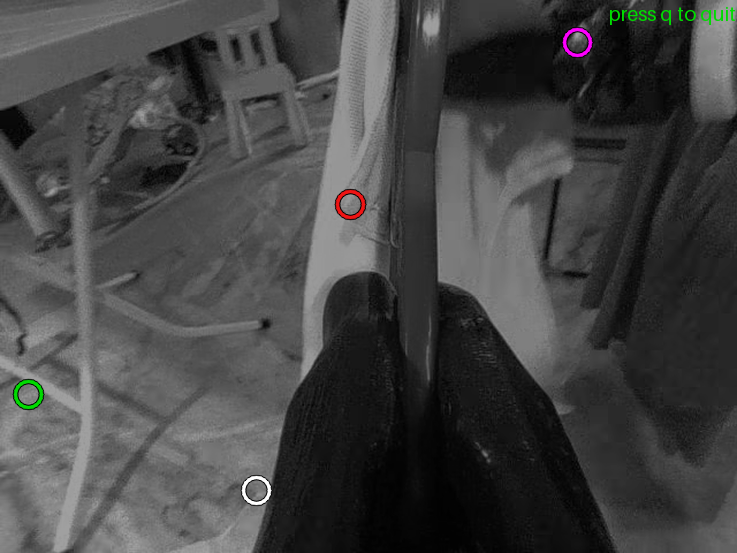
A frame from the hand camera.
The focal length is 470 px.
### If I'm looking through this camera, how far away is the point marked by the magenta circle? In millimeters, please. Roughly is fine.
Roughly 170 millimetres.

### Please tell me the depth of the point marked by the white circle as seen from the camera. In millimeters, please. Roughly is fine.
Roughly 824 millimetres.

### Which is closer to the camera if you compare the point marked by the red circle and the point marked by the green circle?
The point marked by the red circle.

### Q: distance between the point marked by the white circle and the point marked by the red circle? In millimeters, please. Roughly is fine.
Roughly 837 millimetres.

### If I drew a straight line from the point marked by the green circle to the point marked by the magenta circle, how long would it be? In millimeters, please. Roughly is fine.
Roughly 1229 millimetres.

